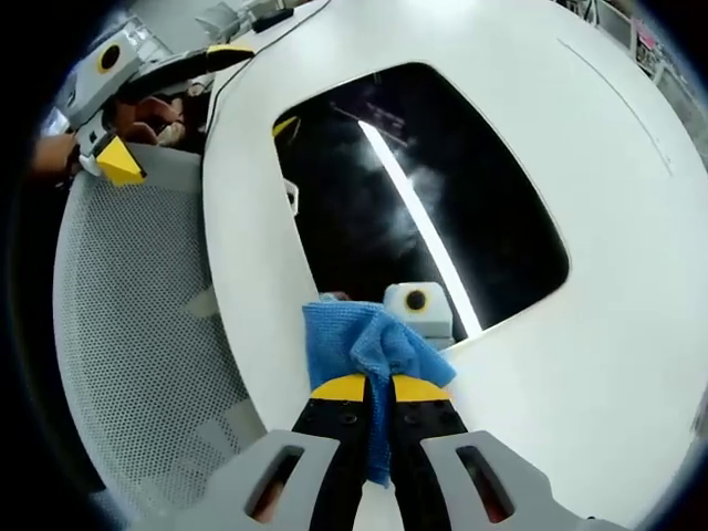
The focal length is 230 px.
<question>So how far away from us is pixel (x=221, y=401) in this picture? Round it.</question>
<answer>approximately 16 centimetres</answer>
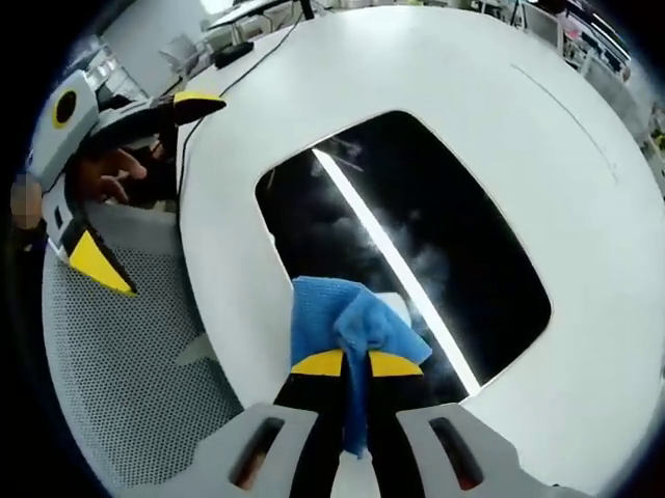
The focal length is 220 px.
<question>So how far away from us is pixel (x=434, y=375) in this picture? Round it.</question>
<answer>approximately 12 centimetres</answer>
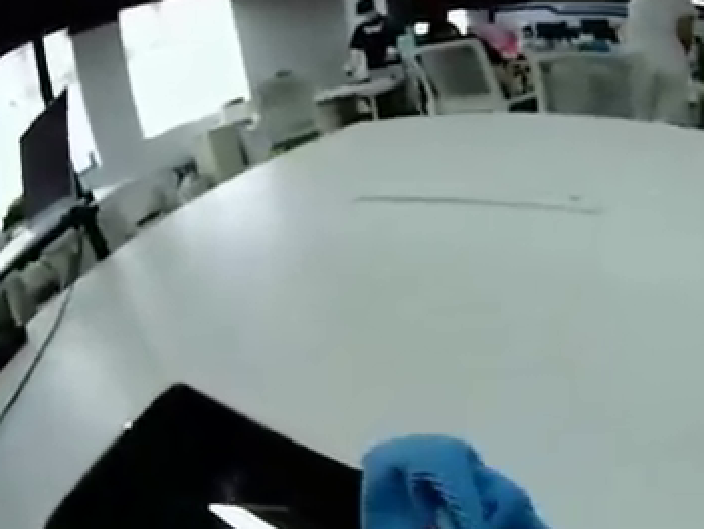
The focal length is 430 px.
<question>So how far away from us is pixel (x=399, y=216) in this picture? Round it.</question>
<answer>approximately 46 centimetres</answer>
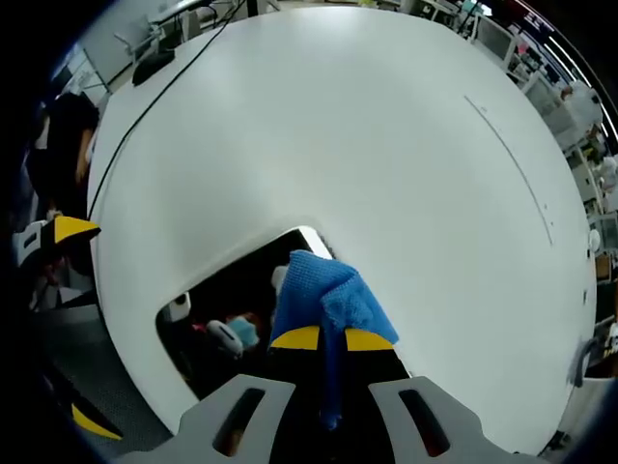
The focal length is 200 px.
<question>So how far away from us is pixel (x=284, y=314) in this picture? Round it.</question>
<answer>approximately 12 centimetres</answer>
